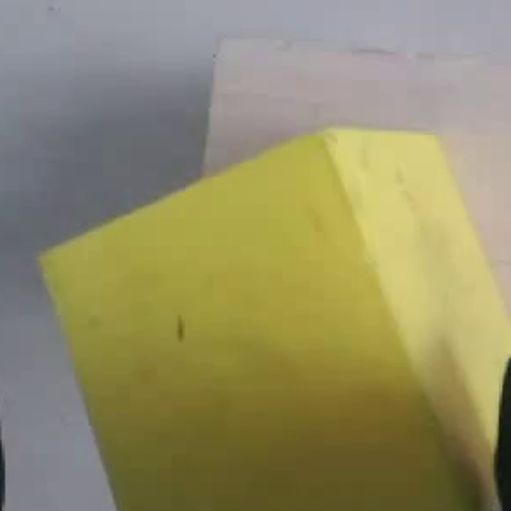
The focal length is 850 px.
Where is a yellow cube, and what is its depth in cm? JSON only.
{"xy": [293, 340], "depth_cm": 12.6}
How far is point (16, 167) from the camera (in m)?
0.34
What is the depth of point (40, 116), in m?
0.33
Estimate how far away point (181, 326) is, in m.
0.14
